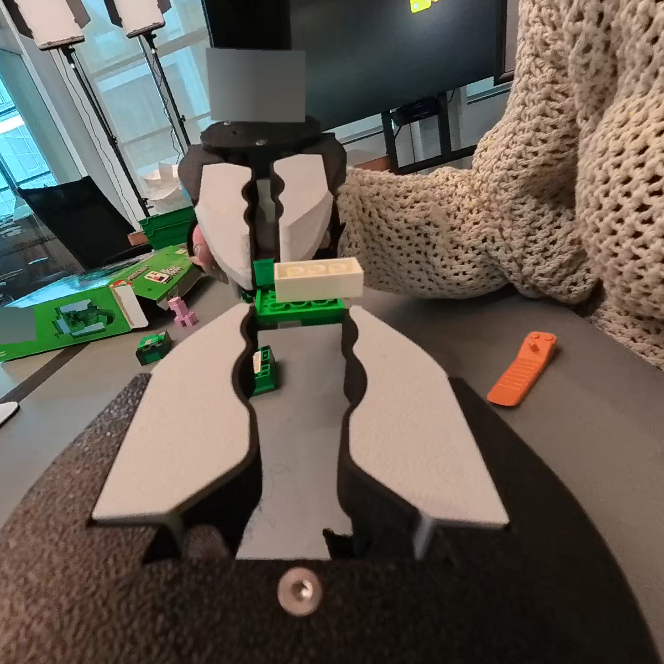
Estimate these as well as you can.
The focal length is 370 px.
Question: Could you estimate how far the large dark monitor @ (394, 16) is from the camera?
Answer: 98.6 inches

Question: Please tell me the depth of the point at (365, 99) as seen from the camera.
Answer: 105.9 inches

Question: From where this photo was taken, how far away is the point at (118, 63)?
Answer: 143.1 inches

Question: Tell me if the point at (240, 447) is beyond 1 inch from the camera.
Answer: Yep

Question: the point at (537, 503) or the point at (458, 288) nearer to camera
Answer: The point at (537, 503)

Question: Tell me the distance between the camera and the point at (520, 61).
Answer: 9.9 inches

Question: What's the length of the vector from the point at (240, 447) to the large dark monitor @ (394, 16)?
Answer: 127.5 inches

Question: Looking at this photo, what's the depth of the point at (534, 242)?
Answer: 11.0 inches

